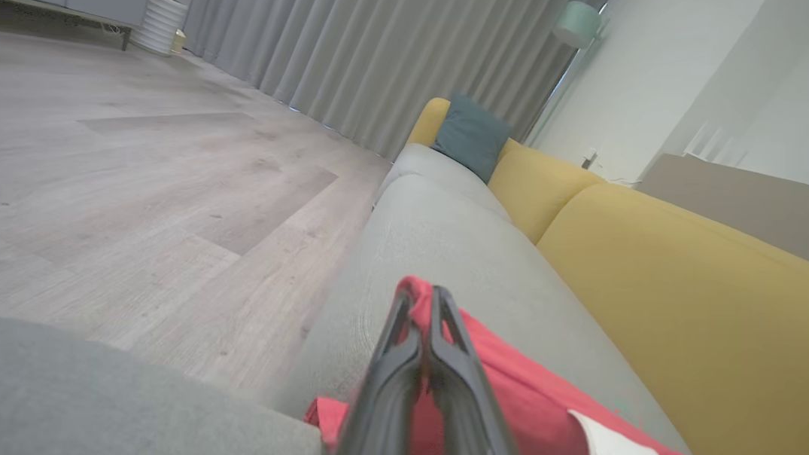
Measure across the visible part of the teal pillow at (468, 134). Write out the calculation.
True span ≈ 42.4 cm
Endpoints: (445, 119), (498, 154)
Apparent span = sqrt((498 - 445)^2 + (154 - 119)^2) = 64 px
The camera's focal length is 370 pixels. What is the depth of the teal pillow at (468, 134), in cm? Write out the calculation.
Depth = focal length * true span / apparent span = 370 * 42.4 / 64 = 245.1 cm
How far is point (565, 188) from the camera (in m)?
1.457
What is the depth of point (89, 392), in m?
0.179
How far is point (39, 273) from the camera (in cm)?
62.6
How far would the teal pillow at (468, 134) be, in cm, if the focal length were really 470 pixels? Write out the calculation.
Depth = focal length * true span / apparent span = 470 * 42.4 / 64 = 311.4 cm
